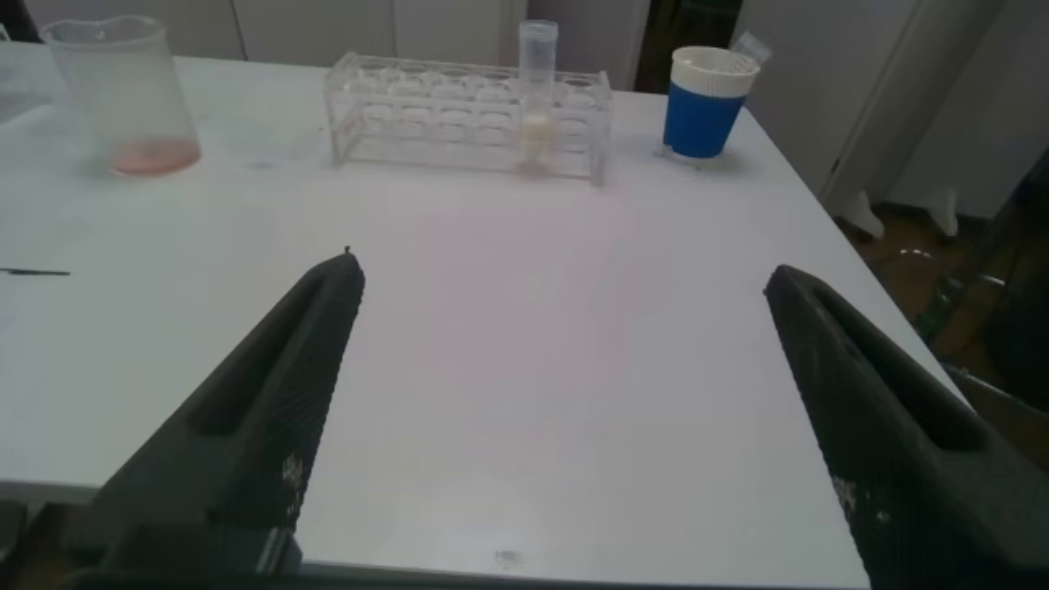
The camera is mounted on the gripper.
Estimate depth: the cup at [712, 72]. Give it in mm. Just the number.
450
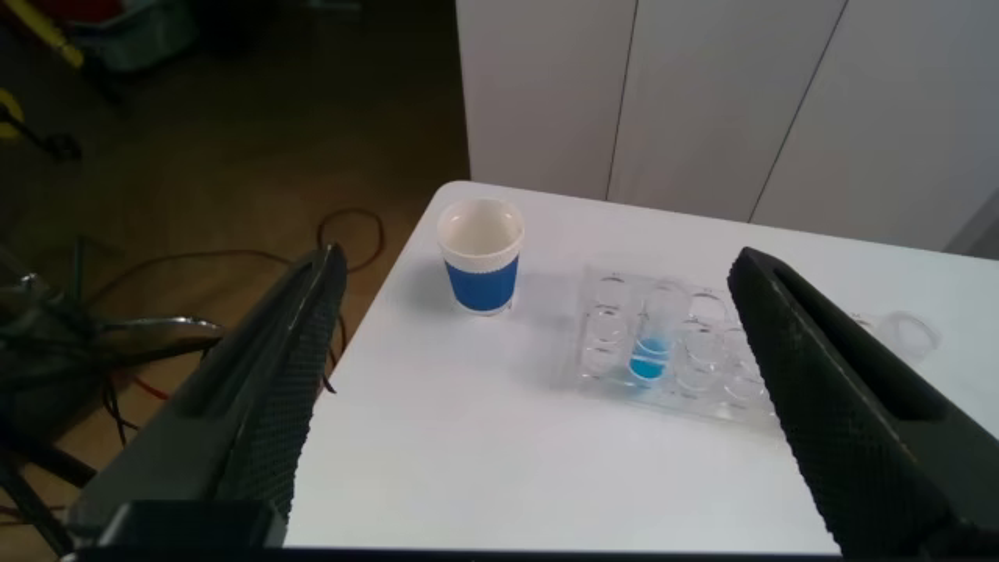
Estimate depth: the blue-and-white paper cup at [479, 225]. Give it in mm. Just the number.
457
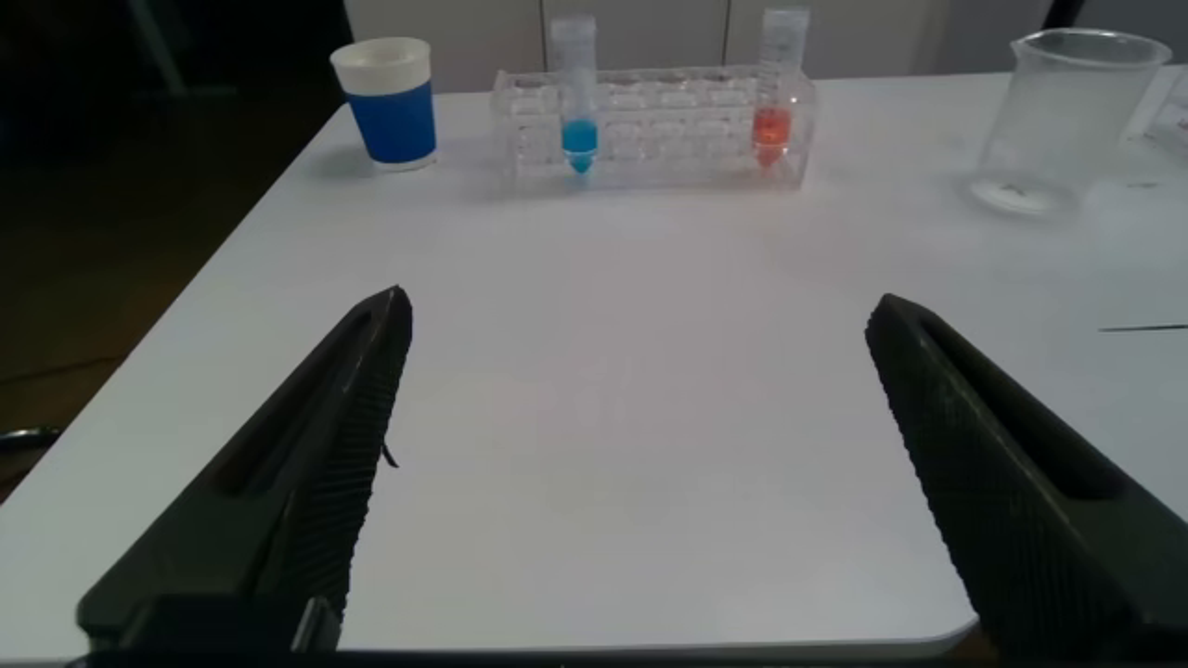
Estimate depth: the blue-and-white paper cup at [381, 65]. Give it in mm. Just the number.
451
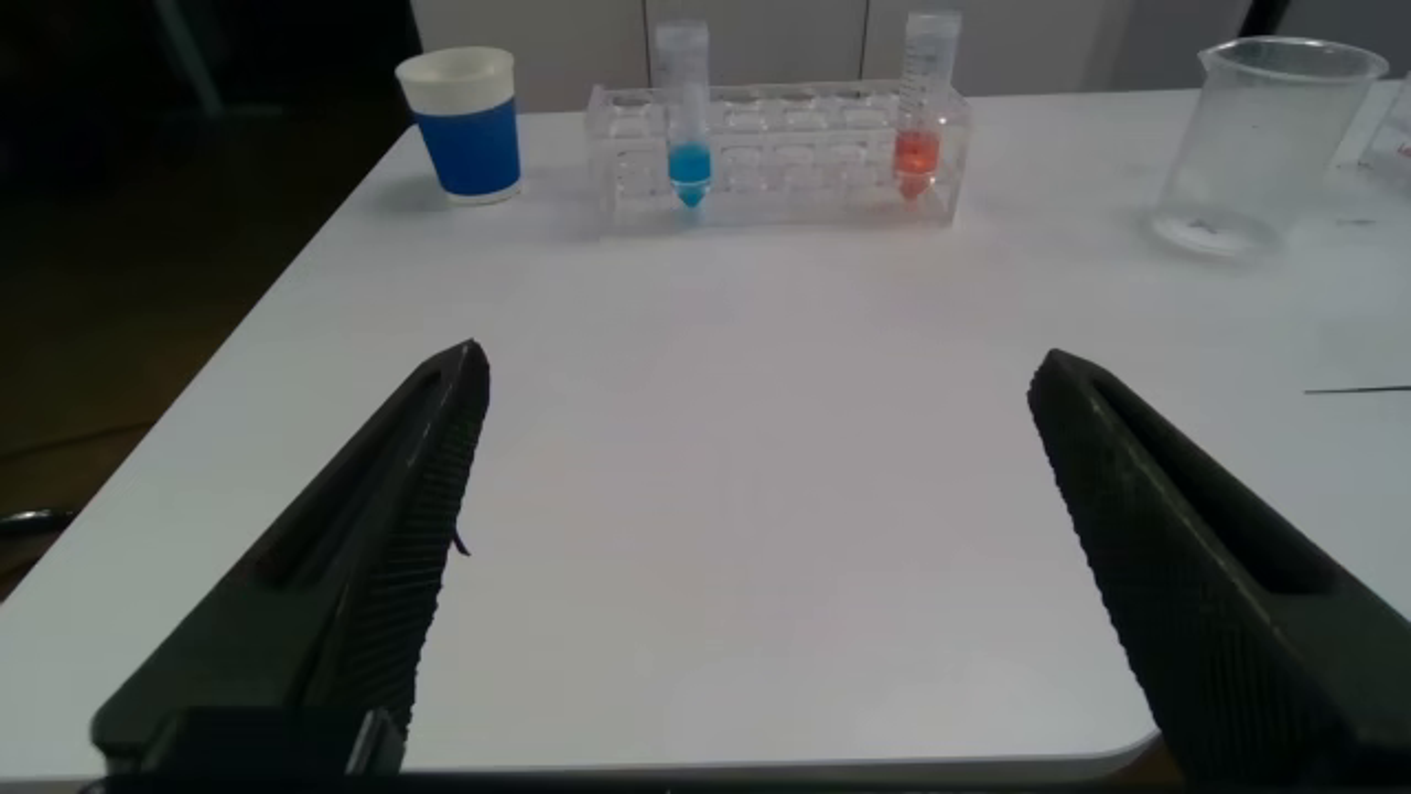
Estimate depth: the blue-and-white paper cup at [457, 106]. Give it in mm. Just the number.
465
